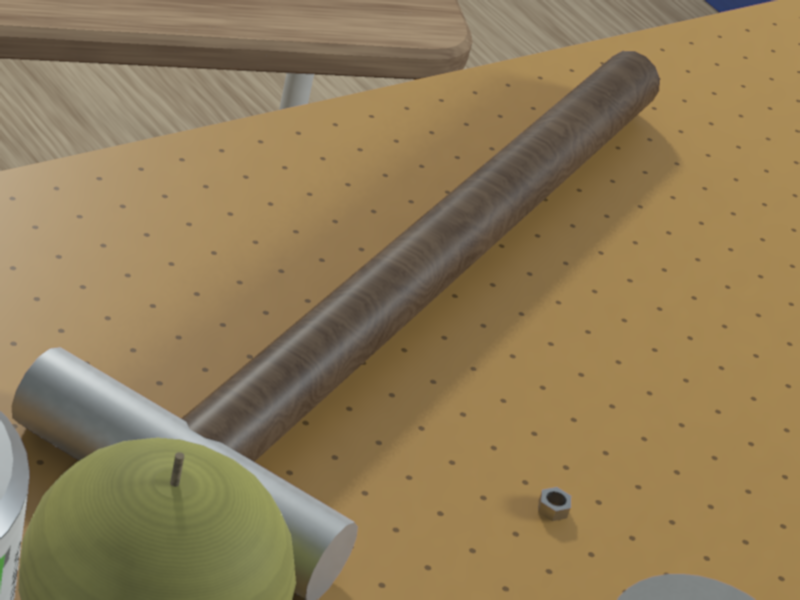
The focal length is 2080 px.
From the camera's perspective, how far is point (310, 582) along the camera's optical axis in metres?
0.60

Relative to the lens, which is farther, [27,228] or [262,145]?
[262,145]

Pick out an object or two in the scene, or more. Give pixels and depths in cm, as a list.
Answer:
- hammer [343, 320]: 68.0 cm

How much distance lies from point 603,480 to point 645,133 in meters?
0.21

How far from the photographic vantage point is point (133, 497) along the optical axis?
0.54 m

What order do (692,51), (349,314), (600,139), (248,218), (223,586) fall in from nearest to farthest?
(223,586) < (349,314) < (248,218) < (600,139) < (692,51)

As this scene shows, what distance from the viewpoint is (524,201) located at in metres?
0.77

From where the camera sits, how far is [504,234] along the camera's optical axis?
2.501 ft

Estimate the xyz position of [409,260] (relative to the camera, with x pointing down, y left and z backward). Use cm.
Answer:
(-1.4, -0.3, -71.2)

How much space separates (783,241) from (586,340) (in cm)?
11.7

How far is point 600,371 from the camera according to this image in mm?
727

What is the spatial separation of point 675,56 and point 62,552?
0.46m

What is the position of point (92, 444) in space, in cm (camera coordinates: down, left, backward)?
(4.3, 9.2, -62.4)

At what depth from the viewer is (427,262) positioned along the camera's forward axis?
716 millimetres

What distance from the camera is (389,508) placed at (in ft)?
2.14

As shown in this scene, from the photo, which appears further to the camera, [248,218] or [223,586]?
[248,218]

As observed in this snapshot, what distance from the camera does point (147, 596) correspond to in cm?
52.9

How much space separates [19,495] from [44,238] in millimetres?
256
